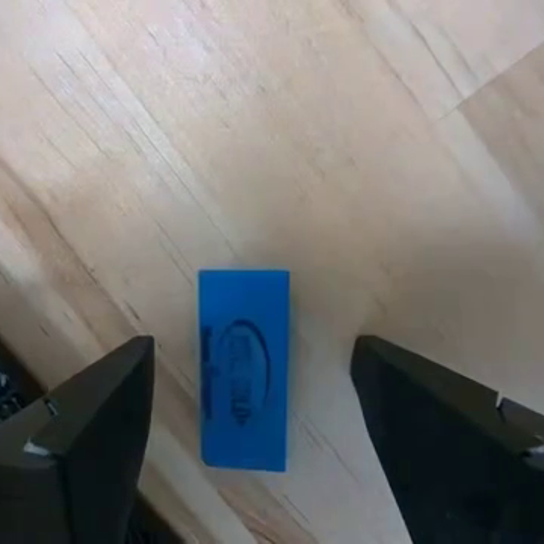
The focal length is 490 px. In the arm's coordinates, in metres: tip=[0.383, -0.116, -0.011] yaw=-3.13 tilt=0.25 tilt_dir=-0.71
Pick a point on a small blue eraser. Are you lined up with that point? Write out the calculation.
Small blue eraser: at (244, 370)
Where the gripper would land: (266, 361)
Error right in the picture ≈ -0.004 m
Error up in the picture ≈ -0.001 m
Picture right, in the arm's axes = (cos(yaw), sin(yaw)) = (cos(-3.13), sin(-3.13)) = (-1.000, -0.012)
Picture up, in the arm's axes = (-sin(yaw), cos(yaw)) = (0.012, -1.000)
Move = error right × picture right + error up × picture up = -0.004 × (-1.000, -0.012) + (-0.001) × (0.012, -1.000) = (0.004, 0.001) m
Target = tip + move = (0.383, -0.116) + (0.004, 0.001) = (0.387, -0.115) m
Distance to move = √(0.004² + 0.001²) = 0.004 m
Lined up (within 0.02 m)? 0.004 < 0.02, so yes
